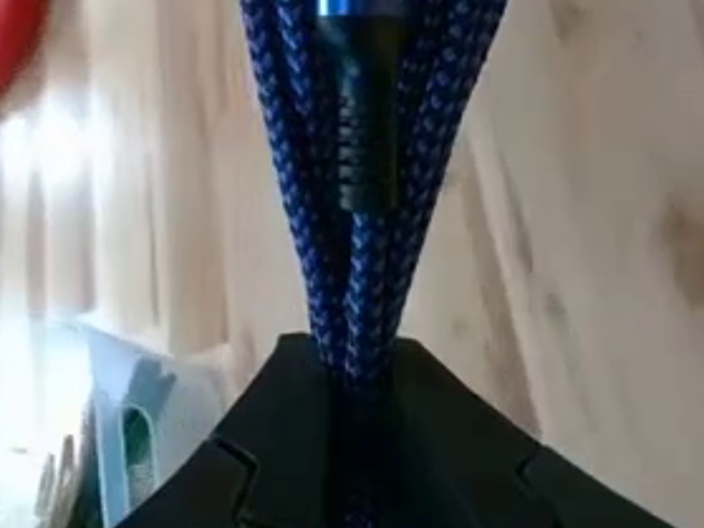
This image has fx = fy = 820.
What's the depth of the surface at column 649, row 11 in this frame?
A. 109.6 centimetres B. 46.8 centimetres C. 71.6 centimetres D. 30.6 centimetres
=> D.
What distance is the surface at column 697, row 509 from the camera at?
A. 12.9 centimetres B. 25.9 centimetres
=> B.
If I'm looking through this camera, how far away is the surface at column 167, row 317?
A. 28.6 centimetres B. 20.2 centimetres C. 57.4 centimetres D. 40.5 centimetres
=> D.
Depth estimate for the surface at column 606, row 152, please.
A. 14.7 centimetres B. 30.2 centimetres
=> B.
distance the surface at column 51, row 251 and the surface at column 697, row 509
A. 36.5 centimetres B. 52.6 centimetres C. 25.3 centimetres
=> A.
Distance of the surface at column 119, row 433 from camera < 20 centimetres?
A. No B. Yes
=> A.
